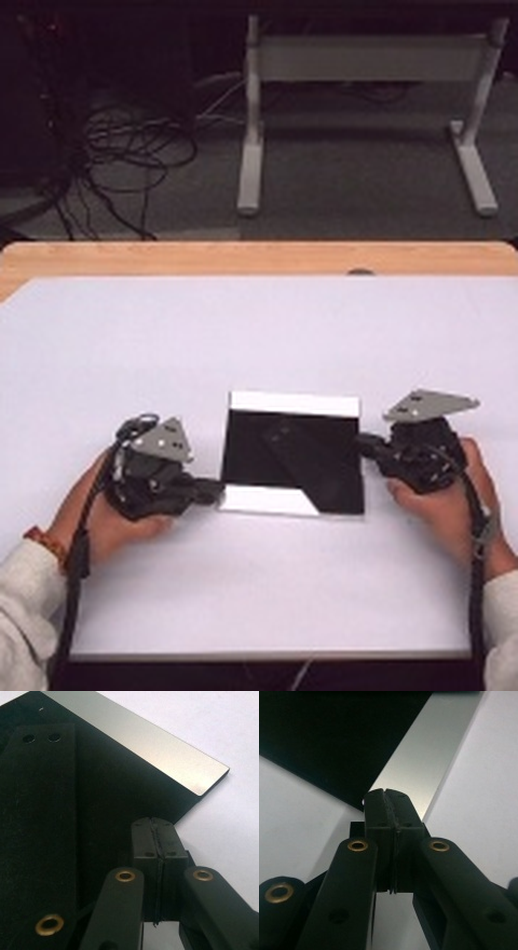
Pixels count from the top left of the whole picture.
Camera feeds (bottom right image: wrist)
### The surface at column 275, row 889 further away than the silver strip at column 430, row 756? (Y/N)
N

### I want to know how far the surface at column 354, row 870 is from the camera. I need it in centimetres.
around 6.4 cm

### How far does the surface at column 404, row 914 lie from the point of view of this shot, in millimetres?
around 92 mm

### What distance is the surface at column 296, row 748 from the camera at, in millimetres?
around 118 mm

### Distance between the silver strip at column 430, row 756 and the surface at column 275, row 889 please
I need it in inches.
around 4.3 in

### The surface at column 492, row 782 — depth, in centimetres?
around 13.7 cm

